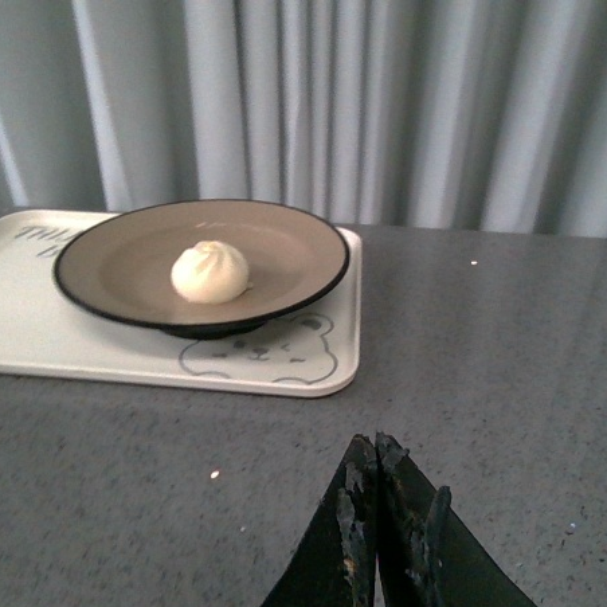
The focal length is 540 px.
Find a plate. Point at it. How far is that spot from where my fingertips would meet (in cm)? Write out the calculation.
Where the fingertips would meet: at (359, 448), depth ~ 10.0 cm
Plate: at (112, 269), depth ~ 42.8 cm
Ahead = object depth - fingertip depth = 42.8 - 10.0 = 32.8 cm
Right of the fingertips ~ -17.3 cm
Down from the fingertips ~ -7.0 cm
Total distance = sqrt(ahead**2 + right**2 + down**2) = sqrt(32.8**2 + (-17.3)**2 + (-7.0)**2) = 37.7 cm
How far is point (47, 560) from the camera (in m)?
0.251
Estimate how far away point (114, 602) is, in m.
0.235
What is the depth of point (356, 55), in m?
0.522
